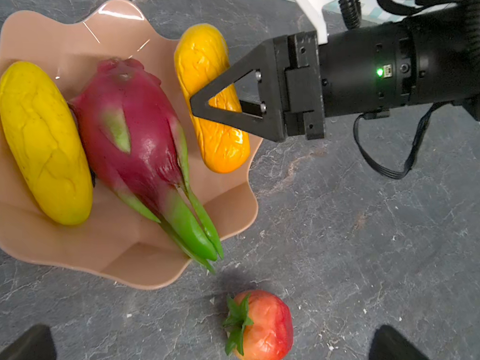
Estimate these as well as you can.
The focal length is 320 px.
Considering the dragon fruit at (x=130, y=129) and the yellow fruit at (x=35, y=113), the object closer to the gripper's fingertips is the dragon fruit.
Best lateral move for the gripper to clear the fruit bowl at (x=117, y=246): right.
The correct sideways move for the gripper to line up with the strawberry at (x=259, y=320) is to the right.
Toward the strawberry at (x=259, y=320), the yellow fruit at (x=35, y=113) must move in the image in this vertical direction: down.
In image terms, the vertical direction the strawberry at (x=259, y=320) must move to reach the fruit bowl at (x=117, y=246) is up.
